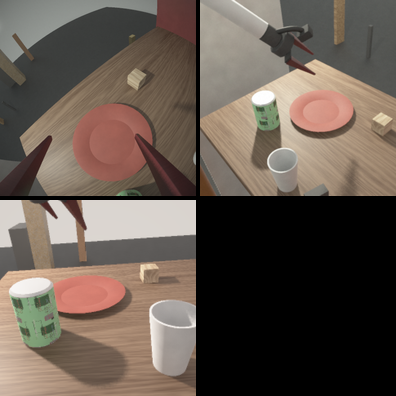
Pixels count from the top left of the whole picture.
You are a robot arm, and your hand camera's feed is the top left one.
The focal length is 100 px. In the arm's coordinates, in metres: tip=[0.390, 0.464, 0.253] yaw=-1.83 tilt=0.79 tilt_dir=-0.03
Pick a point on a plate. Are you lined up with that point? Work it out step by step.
Plate: pixel (110, 142)
Going straight down, the gripper lands at: (109, 146)
Error right in the picture ≈ 0.005 m
Error up in the picture ≈ 0.011 m
Picture right, in the arm's axes = (cos(yaw), sin(yaw)) = (cos(-1.83), sin(-1.83)) = (-0.256, -0.967)
Picture up, in the arm's axes = (-sin(yaw), cos(yaw)) = (0.967, -0.256)
Move = error right × picture right + error up × picture up = 0.005 × (-0.256, -0.967) + 0.011 × (0.967, -0.256) = (0.009, -0.008) m
Target = tip + move = (0.390, 0.464) + (0.009, -0.008) = (0.399, 0.456) m
Length of the move = √(0.009² + (-0.008)²) = 0.012 m
Lined up (within 0.02 m)? 0.012 < 0.02, so yes
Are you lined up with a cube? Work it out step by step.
Cube: pixel (136, 79)
Going straight down, the gripper lands at: (109, 146)
Error right in the picture ≈ 0.100 m
Error up in the picture ≈ 0.171 m
Picture right, in the arm's axes = (cos(yaw), sin(yaw)) = (cos(-1.83), sin(-1.83)) = (-0.256, -0.967)
Picture up, in the arm's axes = (-sin(yaw), cos(yaw)) = (0.967, -0.256)
Move = error right × picture right + error up × picture up = 0.100 × (-0.256, -0.967) + 0.171 × (0.967, -0.256) = (0.140, -0.140) m
Target = tip + move = (0.390, 0.464) + (0.140, -0.140) = (0.530, 0.324) m
Length of the move = √(0.140² + (-0.140)²) = 0.198 m
Lined up (within 0.02 m)? 0.198 ≥ 0.02, so no
